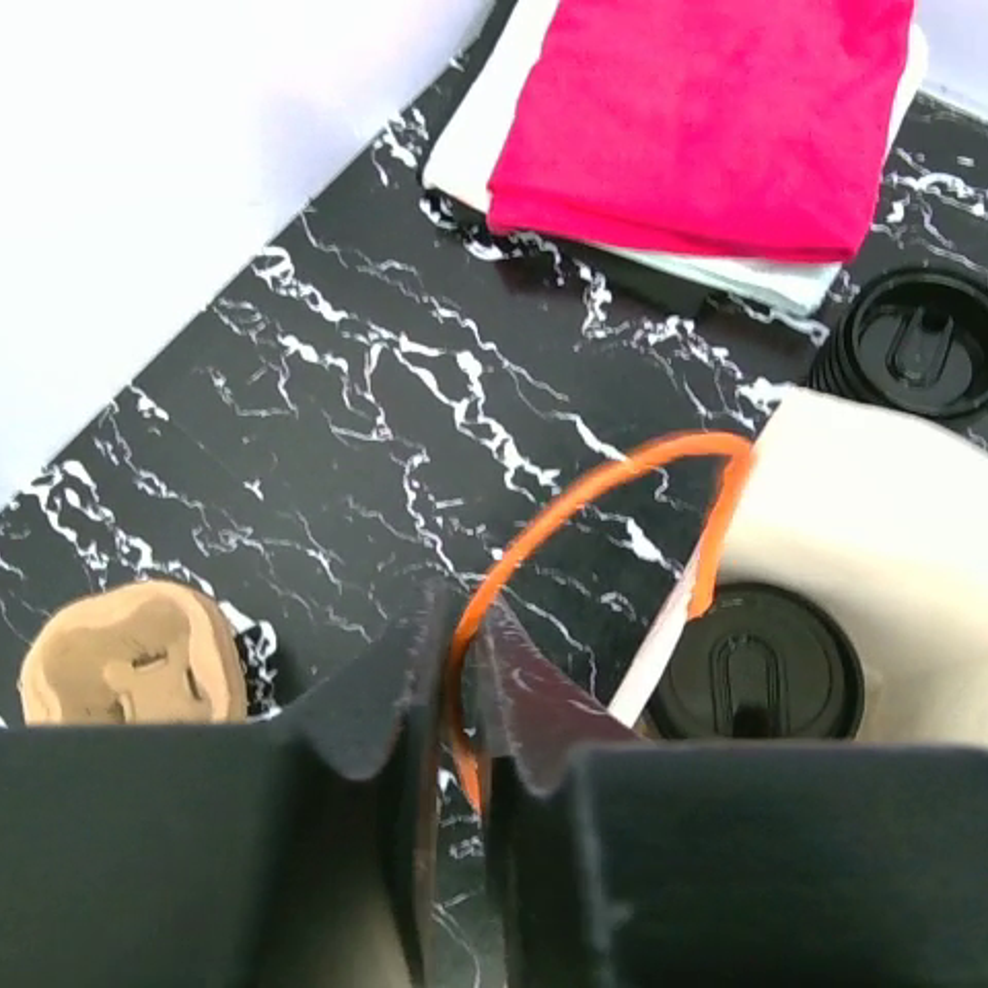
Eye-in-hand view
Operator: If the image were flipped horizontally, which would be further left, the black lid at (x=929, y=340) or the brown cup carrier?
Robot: The black lid.
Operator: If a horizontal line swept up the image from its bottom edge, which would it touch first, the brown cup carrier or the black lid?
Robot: The brown cup carrier.
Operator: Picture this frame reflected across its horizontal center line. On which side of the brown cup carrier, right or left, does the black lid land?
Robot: Right.
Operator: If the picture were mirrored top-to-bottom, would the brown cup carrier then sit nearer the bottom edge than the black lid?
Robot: No.
